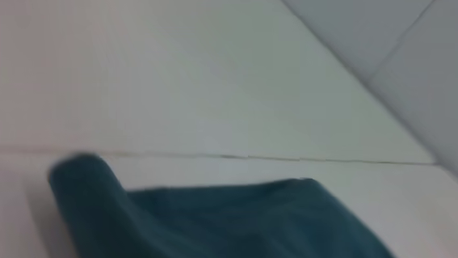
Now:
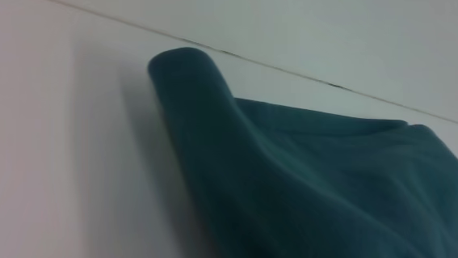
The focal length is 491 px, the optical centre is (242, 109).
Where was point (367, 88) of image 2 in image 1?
[256, 151]
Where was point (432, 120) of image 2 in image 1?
[318, 165]
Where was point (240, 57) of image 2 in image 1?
[137, 152]
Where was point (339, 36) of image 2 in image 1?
[225, 109]
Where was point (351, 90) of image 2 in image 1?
[243, 156]
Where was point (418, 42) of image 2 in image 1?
[296, 97]
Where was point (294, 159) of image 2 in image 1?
[199, 234]
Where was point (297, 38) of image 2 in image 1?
[187, 120]
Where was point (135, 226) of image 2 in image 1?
out of view
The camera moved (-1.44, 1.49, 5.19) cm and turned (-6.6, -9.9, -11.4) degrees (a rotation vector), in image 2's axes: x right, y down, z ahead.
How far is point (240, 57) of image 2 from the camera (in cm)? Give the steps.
In image 1: (137, 152)
Lens distortion: small
Corrected for the turn = (137, 152) rotated by (6.6, 9.9, 11.4) degrees = (222, 82)
Shift in y = 82 − 57 = 25 px
Pixels from centre = 82 − 109 = -27 px
Depth = (focal length × move down − pixels from centre × move ahead) ÷ shift = (491 × 1.49 − (-27) × 5.19) ÷ 25 = (731.59 − (-140.13)) ÷ 25 = 871.72 ÷ 25 = 34.9 cm
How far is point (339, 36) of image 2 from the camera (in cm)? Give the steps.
In image 1: (225, 109)
Lens distortion: small
Corrected for the turn = (225, 109) rotated by (6.6, 9.9, 11.4) degrees = (316, 57)
Shift in x = 316 − 339 = -23 px
Pixels from centre = 316 − 242 = 74 px
Depth = (focal length × move right − pixels from centre × move ahead) ÷ shift = (491 × (-1.44) − 74 × 5.19) ÷ (-23) = (-707.04 − 384.06) ÷ (-23) = -1091.1 ÷ (-23) = 47.4 cm
